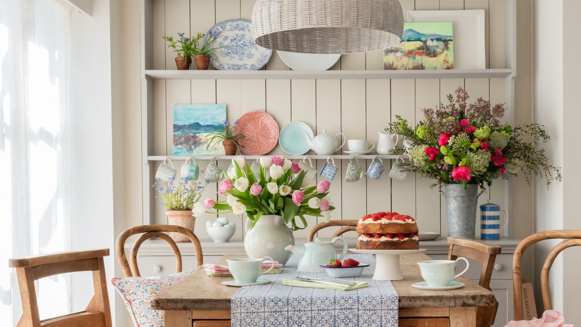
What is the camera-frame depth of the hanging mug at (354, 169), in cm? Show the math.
Edge pixels: (353, 156), (348, 182)
True span across the line of sight ≈ 15.1 cm
Apparent span = √((353 - 348)² + (182 - 156)²) = 26 px
Focal length ≈ 550 px
Depth = focal length · true span / apparent span = 550 · 15.1 / 26 = 319.4 cm
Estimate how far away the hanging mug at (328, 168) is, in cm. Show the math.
Edge pixels: (332, 158), (322, 177)
True span across the line of sight ≈ 12.3 cm
Apparent span = √((332 - 322)² + (177 - 158)²) = 21 px
Depth = focal length · true span / apparent span = 550 · 12.3 / 21 = 322.1 cm
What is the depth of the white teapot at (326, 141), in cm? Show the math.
Edge pixels: (307, 140), (346, 140)
True span across the line of sight ≈ 22.9 cm
Apparent span = 346 - 307 = 39 px
Depth = focal length · true span / apparent span = 550 · 22.9 / 39 = 322.9 cm
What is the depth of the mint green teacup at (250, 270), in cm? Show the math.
Edge pixels: (227, 263), (275, 261)
True span across the line of sight ≈ 13.8 cm
Apparent span = √((275 - 227)² + (263 - 261)²) = 48 px
Depth = focal length · true span / apparent span = 550 · 13.8 / 48 = 158.1 cm
